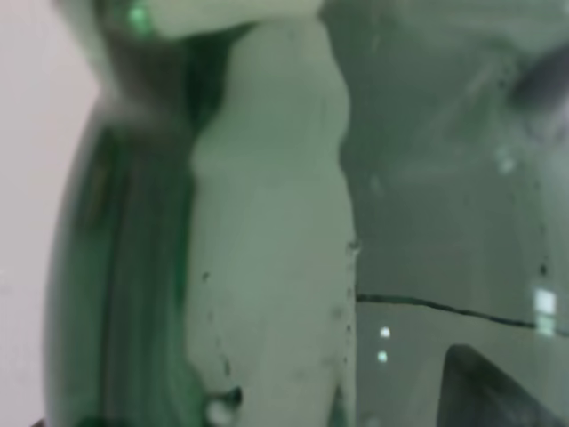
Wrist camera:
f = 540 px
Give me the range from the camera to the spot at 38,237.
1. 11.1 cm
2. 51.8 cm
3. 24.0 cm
3.

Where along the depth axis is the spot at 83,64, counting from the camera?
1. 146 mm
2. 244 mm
2.

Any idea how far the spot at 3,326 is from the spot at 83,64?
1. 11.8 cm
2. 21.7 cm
1.

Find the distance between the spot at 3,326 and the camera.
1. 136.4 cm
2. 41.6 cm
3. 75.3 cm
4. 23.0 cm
4.

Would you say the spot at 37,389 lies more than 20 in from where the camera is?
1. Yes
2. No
2.

